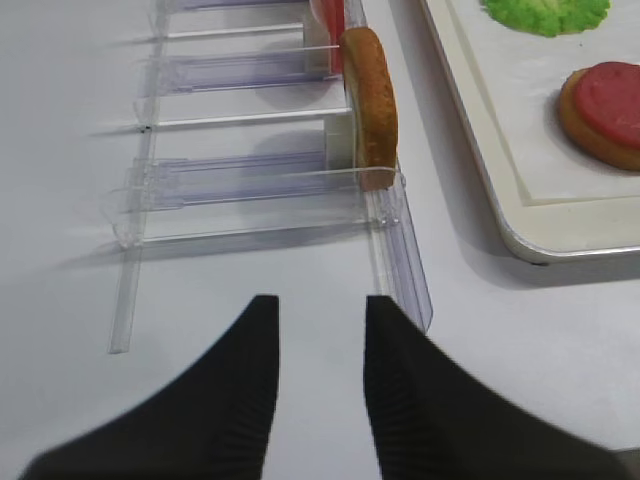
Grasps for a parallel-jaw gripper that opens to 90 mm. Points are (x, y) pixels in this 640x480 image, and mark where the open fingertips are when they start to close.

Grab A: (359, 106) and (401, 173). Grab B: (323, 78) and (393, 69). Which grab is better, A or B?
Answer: B

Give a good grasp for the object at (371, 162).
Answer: [[333, 108], [401, 95]]

